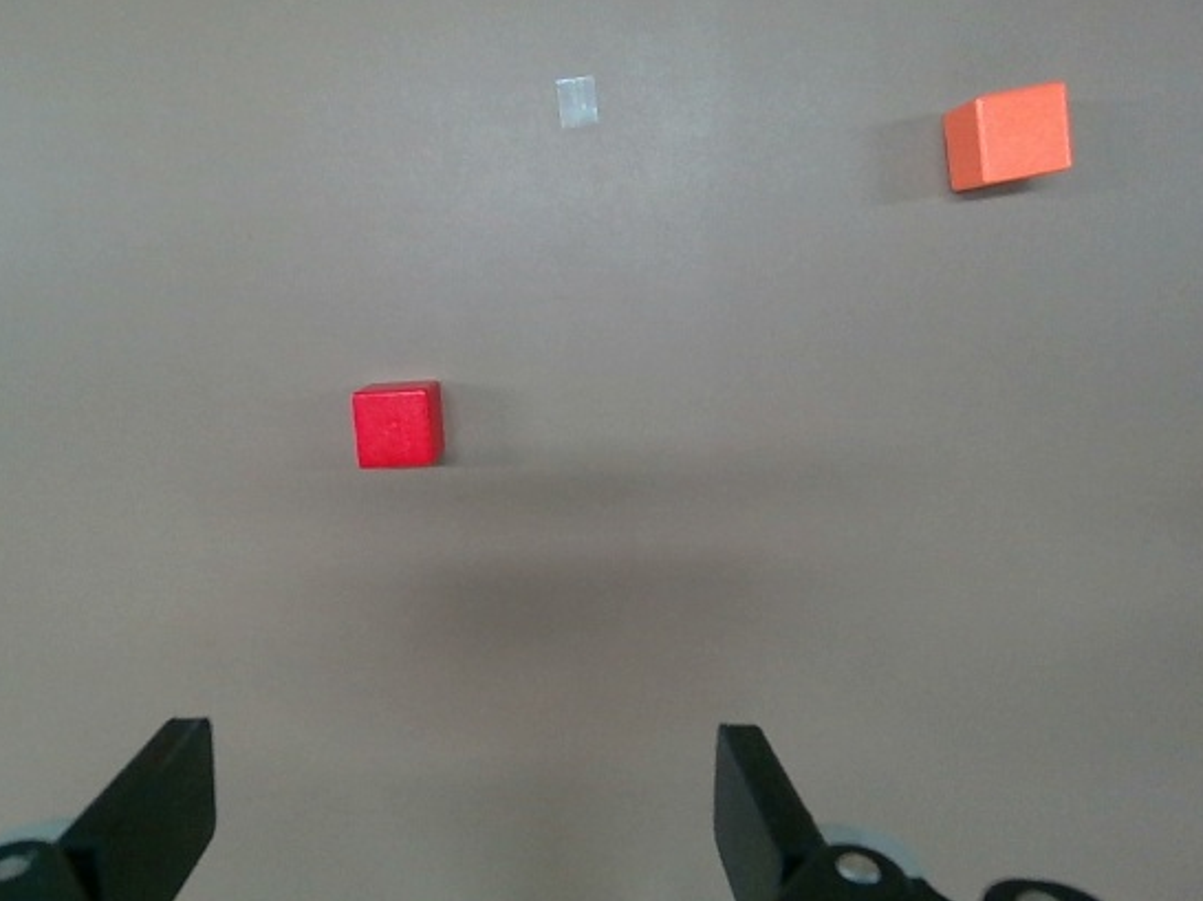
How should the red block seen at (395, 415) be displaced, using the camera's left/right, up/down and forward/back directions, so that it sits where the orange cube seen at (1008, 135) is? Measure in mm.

360 mm to the right, 161 mm up, 50 mm back

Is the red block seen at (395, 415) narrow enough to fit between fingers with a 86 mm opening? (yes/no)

yes

